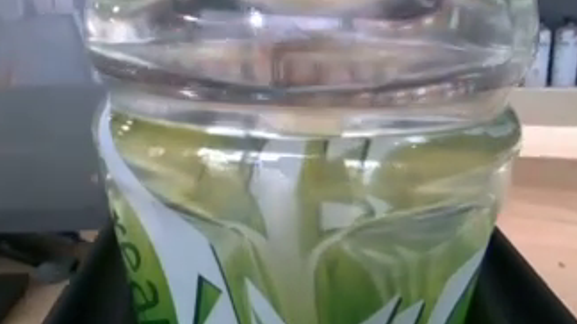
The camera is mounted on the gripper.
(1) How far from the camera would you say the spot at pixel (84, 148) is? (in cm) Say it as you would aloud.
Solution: Thirty-nine centimetres
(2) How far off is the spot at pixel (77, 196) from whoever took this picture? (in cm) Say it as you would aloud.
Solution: Thirty-nine centimetres
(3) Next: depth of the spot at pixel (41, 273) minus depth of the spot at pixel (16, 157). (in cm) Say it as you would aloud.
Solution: Thirteen centimetres
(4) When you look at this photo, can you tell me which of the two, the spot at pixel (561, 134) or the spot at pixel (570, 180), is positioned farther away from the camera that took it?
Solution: The spot at pixel (570, 180)
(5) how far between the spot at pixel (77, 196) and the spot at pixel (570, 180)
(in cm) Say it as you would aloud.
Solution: Thirty-five centimetres
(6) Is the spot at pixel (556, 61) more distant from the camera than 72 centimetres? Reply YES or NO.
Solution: YES
